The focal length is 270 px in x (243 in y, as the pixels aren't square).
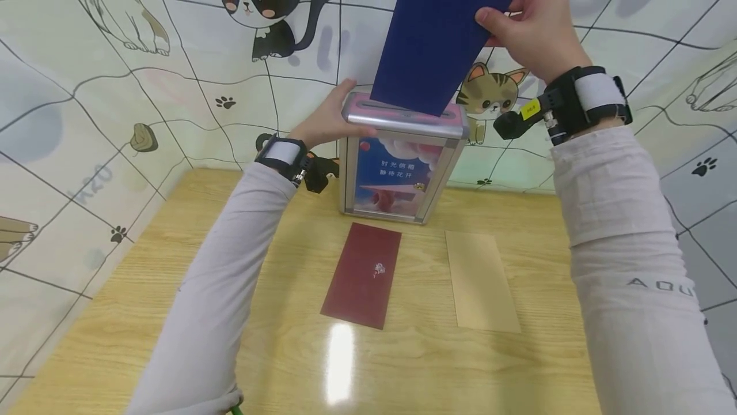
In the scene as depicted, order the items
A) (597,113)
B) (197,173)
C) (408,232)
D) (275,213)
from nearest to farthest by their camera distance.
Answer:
(597,113), (275,213), (408,232), (197,173)

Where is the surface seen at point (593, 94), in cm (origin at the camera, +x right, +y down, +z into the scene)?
(19.4, -10.7, 23.1)

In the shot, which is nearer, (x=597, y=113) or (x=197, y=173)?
(x=597, y=113)

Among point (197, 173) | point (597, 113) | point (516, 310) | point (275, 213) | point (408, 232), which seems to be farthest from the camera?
point (197, 173)

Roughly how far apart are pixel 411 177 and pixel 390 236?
0.516 ft

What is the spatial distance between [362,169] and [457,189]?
0.326 meters

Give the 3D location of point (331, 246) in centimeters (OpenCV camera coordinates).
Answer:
(-6.5, 8.6, 55.1)

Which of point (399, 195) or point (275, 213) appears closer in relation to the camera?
point (275, 213)

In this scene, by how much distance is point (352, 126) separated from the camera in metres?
0.376

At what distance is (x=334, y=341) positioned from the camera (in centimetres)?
43.1

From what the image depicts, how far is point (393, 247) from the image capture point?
558mm

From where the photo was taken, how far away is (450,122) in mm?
412

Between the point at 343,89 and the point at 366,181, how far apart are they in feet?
0.585

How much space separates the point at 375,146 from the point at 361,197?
14.1cm

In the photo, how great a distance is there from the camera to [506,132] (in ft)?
0.989

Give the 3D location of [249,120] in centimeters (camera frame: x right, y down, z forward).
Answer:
(-22.2, -18.9, 52.8)

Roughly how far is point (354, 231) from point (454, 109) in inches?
12.50

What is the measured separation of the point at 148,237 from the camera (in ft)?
1.747

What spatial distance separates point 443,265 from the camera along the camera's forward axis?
53.9cm

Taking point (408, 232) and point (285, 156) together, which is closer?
point (285, 156)

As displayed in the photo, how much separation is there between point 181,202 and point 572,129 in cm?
68.9

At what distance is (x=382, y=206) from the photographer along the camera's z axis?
56.7 cm

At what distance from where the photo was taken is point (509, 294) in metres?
0.508
